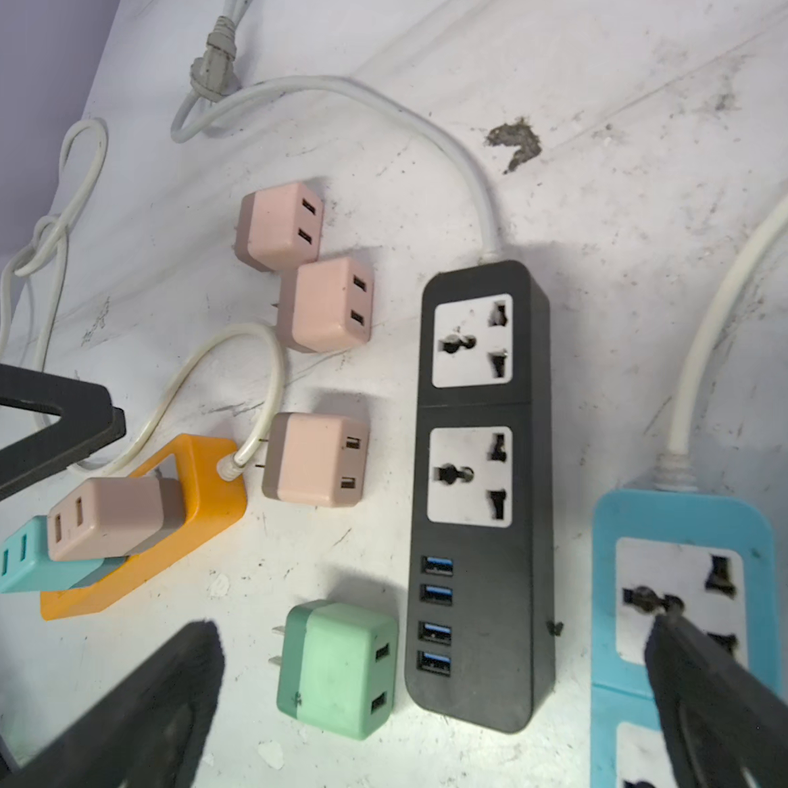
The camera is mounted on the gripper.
**If the orange socket strip at (213, 497) and the black power strip at (479, 662) were slid sideways until both sat on one line of sight from the camera, which would be hidden behind the other, the black power strip at (479, 662) or the orange socket strip at (213, 497)?**
The orange socket strip.

**Pulling the teal plug at (24, 567) toward the side edge of the photo it's farthest from: left or right?**
Right.

**If you slide a sheet of paper up over the printed photo from its bottom edge, which of the black power strip at (479, 662) or the orange socket strip at (213, 497) gets hidden first?**
The black power strip.

**Someone behind the camera has a finger on the orange socket strip at (213, 497). Should I tell them to slide it left or right to reach the teal plug at (24, 567)?**
Left.

**What sign is the orange socket strip at (213, 497)'s horizontal offset from centre if rightward counts as positive, positive or negative?**
Negative.

**Sliding a ruler held flat across the picture from its top edge downward, which of the orange socket strip at (213, 497) or the black power strip at (479, 662) does the ruler reach first?**
The orange socket strip.

